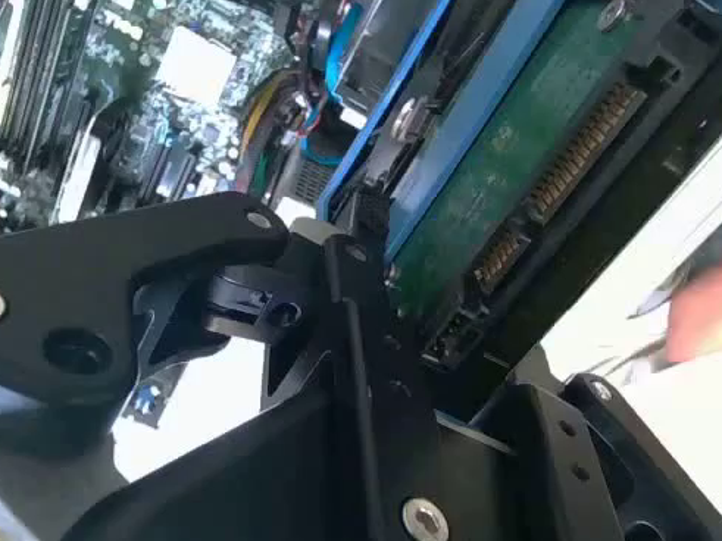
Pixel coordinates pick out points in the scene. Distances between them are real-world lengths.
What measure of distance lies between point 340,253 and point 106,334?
0.158 feet

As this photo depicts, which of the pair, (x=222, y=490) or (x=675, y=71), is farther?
(x=675, y=71)

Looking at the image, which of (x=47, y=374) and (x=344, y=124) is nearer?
(x=47, y=374)

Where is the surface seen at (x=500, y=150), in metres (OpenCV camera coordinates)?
(0.029, -0.025, 0.118)

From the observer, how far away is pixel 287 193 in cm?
32.5

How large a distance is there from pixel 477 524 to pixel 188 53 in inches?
15.94

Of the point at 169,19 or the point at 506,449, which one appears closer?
the point at 506,449

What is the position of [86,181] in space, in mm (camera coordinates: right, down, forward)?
(-183, -59, 393)

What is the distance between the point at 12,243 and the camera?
7.5cm

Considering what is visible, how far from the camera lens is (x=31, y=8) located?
395mm

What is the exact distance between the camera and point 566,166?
99 millimetres

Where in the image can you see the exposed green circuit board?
(508,146)

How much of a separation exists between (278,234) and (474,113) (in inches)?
2.17

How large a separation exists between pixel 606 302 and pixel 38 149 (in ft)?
1.660

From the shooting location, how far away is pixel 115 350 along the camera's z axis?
0.069m

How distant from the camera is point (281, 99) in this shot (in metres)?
0.373

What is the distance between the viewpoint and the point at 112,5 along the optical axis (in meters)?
0.401

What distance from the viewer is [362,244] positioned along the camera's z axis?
0.386 feet
